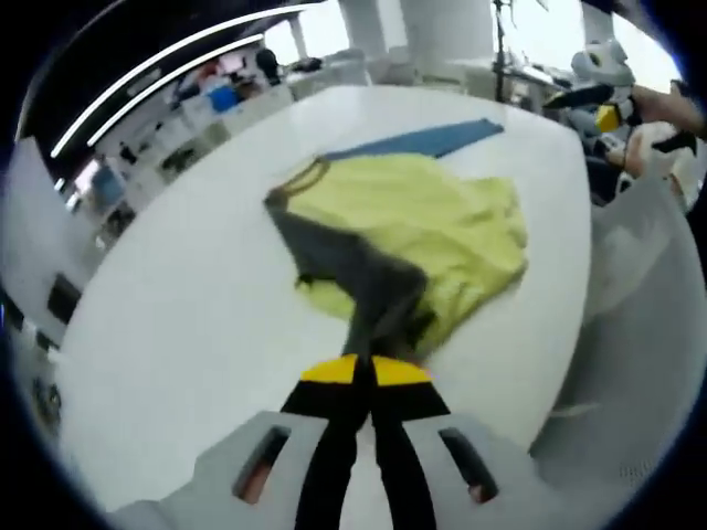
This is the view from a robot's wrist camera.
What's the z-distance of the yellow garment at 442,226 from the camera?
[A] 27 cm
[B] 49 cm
[A] 27 cm
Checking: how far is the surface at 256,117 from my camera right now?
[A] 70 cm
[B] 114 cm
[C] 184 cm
[C] 184 cm
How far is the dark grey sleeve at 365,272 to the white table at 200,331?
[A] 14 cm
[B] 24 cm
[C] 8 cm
[B] 24 cm
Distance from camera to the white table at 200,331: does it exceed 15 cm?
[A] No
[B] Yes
[B] Yes
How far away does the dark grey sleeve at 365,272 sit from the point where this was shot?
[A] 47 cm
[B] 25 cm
[B] 25 cm
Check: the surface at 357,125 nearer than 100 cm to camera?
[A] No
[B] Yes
[B] Yes
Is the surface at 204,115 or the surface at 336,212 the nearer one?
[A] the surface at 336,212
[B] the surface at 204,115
[A] the surface at 336,212
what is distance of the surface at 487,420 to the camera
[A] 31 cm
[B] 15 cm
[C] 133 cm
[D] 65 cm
[B] 15 cm
